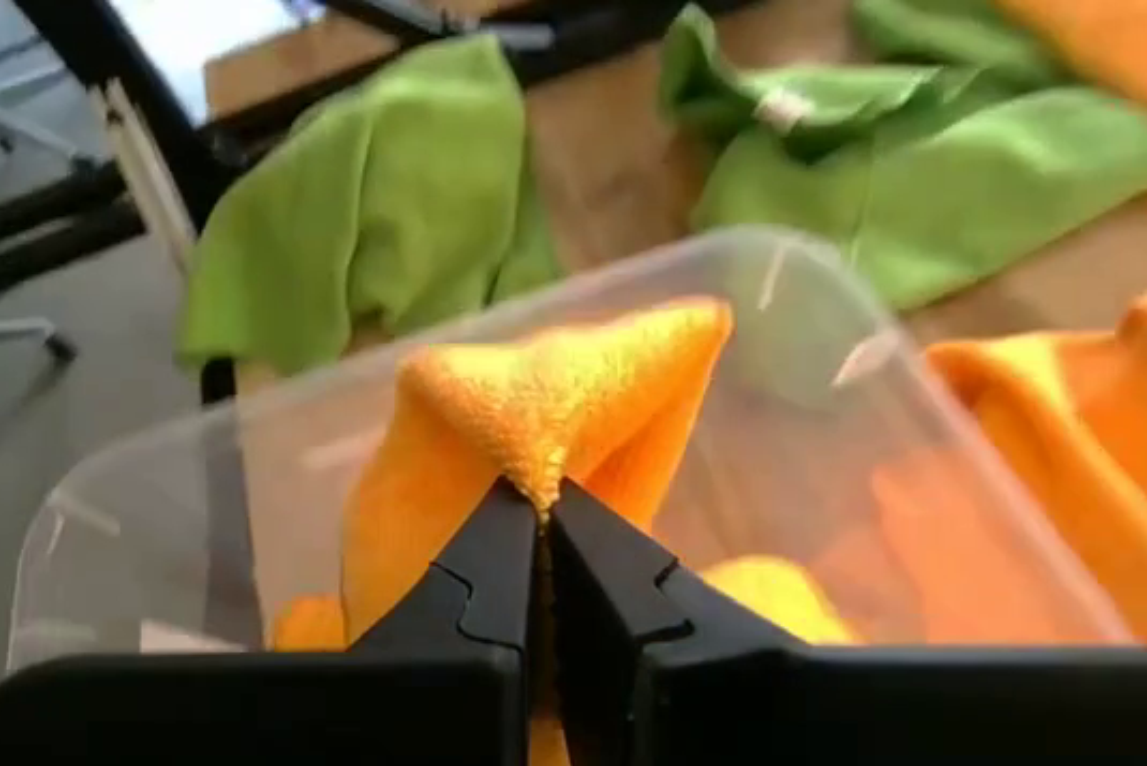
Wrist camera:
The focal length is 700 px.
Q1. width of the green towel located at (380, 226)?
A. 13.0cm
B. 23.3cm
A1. A

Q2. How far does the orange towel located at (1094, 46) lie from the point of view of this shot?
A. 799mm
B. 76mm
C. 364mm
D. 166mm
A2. C

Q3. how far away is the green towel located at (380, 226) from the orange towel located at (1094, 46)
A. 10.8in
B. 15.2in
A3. B

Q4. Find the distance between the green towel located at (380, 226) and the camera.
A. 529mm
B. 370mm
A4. B

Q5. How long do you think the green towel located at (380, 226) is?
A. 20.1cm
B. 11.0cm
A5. A

